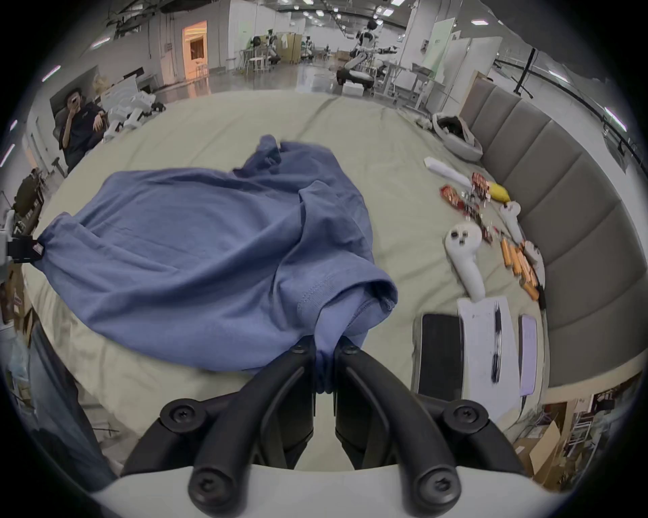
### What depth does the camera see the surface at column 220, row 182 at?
0.266 m

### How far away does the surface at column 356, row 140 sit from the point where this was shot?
0.407 m

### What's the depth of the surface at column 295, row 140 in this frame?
0.371 m

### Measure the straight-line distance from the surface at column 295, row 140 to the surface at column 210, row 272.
0.340 m

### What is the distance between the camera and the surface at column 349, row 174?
0.329 m

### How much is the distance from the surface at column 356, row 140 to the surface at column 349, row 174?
0.159 m

